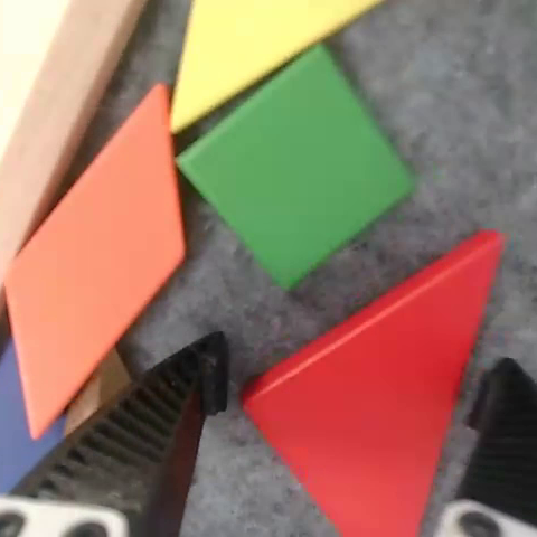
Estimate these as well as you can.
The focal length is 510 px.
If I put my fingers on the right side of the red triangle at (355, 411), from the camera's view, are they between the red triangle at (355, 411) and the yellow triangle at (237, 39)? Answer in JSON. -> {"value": "no"}
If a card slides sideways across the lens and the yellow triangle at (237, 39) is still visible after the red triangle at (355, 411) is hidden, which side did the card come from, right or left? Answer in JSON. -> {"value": "right"}
